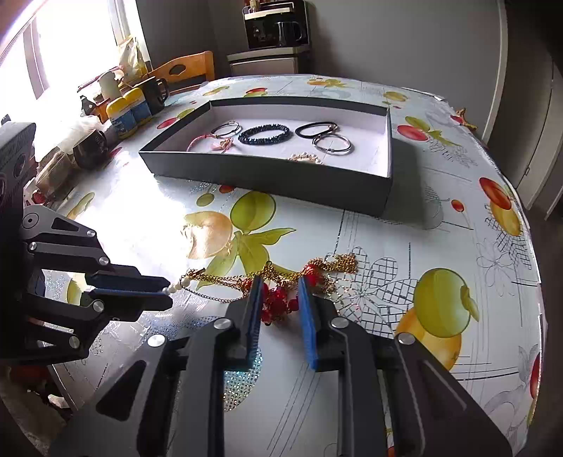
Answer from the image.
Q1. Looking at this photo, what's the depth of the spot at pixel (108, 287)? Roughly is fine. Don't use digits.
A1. one hundred millimetres

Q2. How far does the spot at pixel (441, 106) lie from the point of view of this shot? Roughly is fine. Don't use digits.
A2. three hundred fifty-one millimetres

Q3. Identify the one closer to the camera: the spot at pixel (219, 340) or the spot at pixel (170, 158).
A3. the spot at pixel (219, 340)

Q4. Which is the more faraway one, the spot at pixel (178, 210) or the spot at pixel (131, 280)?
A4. the spot at pixel (178, 210)

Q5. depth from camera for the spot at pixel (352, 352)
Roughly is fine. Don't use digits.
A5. sixty-one millimetres

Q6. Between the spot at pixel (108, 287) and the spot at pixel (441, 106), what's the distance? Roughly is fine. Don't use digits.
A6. six hundred fifty-nine millimetres

